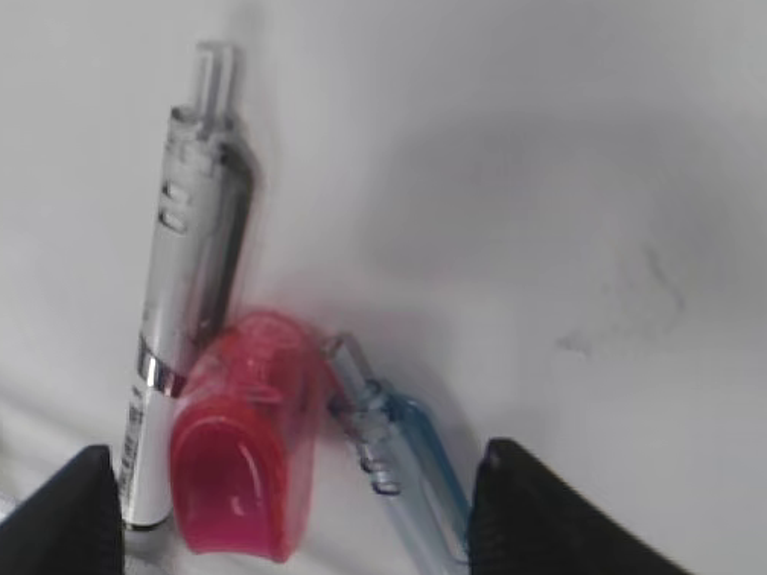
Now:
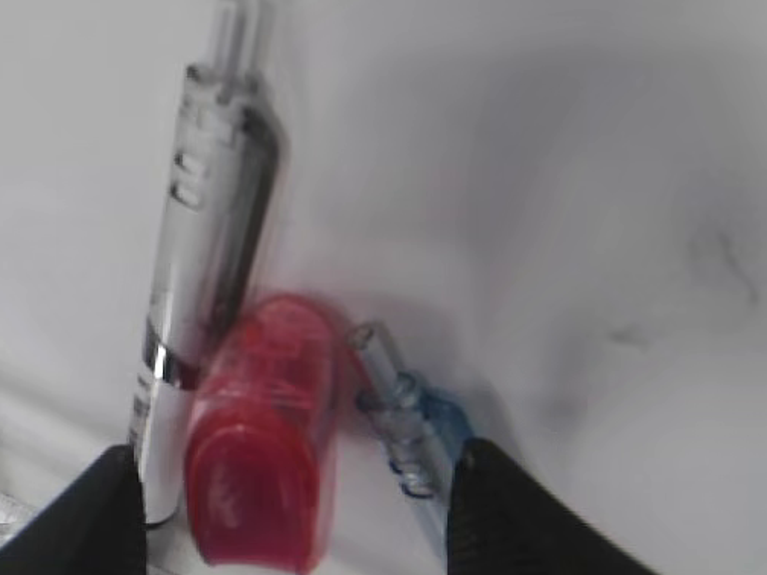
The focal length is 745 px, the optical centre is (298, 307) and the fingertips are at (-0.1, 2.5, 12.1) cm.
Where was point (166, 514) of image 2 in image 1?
[159, 517]
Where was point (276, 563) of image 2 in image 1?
[252, 549]
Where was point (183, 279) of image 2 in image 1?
[170, 295]
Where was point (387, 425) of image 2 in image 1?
[356, 425]
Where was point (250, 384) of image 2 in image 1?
[227, 382]
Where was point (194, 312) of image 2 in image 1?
[181, 326]
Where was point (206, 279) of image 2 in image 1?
[191, 295]
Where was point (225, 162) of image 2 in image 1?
[206, 190]
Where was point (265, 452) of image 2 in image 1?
[240, 442]
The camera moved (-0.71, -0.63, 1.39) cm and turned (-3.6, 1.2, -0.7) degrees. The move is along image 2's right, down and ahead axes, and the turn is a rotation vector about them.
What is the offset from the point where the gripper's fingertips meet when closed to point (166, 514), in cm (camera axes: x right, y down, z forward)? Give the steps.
Match in image 1: (159, 517)
Lens distortion: small
With the camera's turn undone = (159, 517) rotated by (3.6, -1.2, 0.7) degrees = (143, 466)
Parallax in y = 466 - 514 = -48 px
Pixels from centre = 466 - 307 = 159 px
Depth = (focal length * move down - pixels from centre * move ahead) / parallax = (745 * (-0.63) - 159 * 1.39) / (-48) = (-469.35 - 221.01) / (-48) = -690.36 / (-48) = 14.4 cm
Right of the camera = (x - centre x) * depth / focal length = (166 - 298) * 14.4 / 745 = -2.6 cm
Down from the camera = (y - centre y) * depth / focal length = (514 - 307) * 14.4 / 745 = 4.0 cm
Offset = (right, down, depth) - fingertips = (-2.6, 4.0, 14.4) - (-0.1, 2.5, 12.1) = (-2.5, 1.5, 2.3) cm
Would the fingertips close on that exact spot? no
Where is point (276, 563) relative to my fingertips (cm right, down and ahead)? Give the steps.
Match in image 1: (252, 549)
Lens distortion: small
With the camera's turn undone = (252, 549) rotated by (3.6, -1.2, 0.7) degrees = (235, 498)
Parallax in y = 498 - 563 = -65 px
Pixels from centre = 498 - 307 = 191 px
Depth = (focal length * move down - pixels from centre * move ahead) / parallax = (745 * (-0.63) - 191 * 1.39) / (-65) = (-469.35 - 265.49) / (-65) = -734.84 / (-65) = 11.3 cm
Right of the camera = (x - centre x) * depth / focal length = (276 - 298) * 11.3 / 745 = -0.3 cm
Down from the camera = (y - centre y) * depth / focal length = (563 - 307) * 11.3 / 745 = 3.9 cm
Offset = (right, down, depth) - fingertips = (-0.3, 3.9, 11.3) - (-0.1, 2.5, 12.1) = (-0.2, 1.4, -0.8) cm
Would the fingertips close on that exact spot? yes
